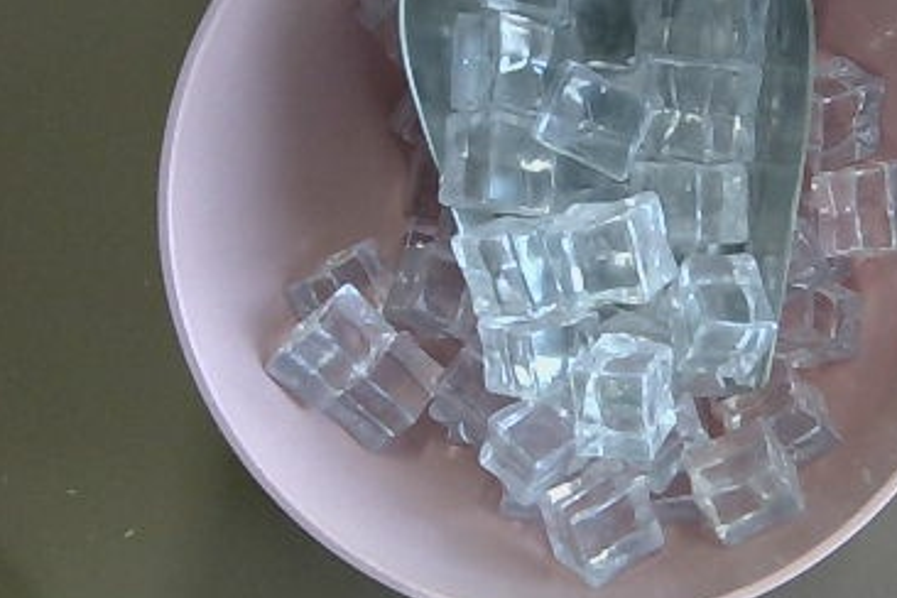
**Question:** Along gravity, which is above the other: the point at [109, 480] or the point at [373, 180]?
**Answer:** It's the point at [373, 180].

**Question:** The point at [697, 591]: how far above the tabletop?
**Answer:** It's 9.0 cm up.

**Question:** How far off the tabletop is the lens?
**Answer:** It's 36.3 cm up.

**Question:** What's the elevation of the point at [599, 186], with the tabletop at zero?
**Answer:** Its height is 8.3 cm.

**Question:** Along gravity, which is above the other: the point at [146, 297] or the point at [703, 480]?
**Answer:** It's the point at [703, 480].

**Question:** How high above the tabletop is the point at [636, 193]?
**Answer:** It's 8.5 cm up.

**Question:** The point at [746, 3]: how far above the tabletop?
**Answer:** It's 9.0 cm up.

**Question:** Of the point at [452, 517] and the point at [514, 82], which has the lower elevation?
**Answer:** It's the point at [452, 517].

